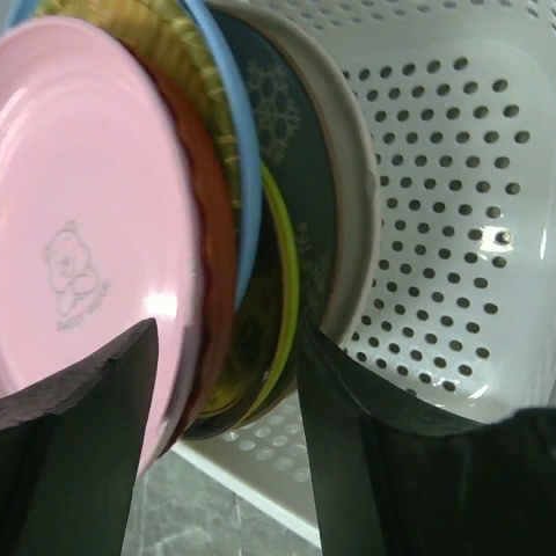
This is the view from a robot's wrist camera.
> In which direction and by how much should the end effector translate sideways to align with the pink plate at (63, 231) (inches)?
3.0 in left, more or less.
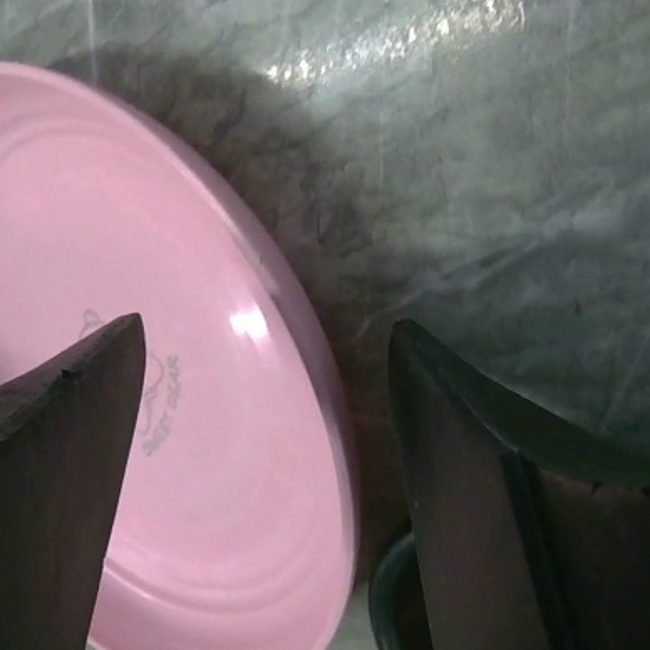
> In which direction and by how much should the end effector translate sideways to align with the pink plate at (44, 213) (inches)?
2.8 in left, more or less.
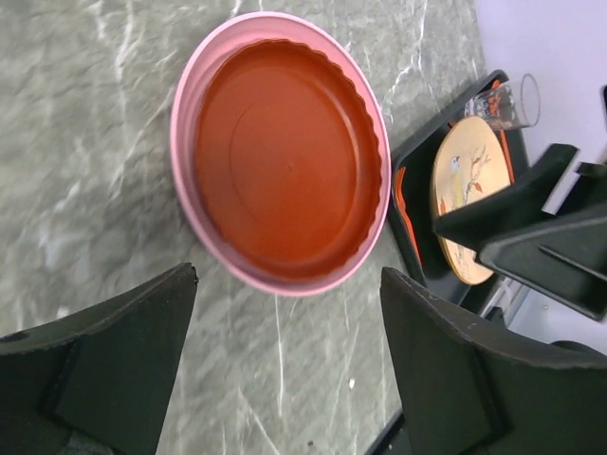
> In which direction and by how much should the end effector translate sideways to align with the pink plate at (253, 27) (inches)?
1.1 in left, more or less.
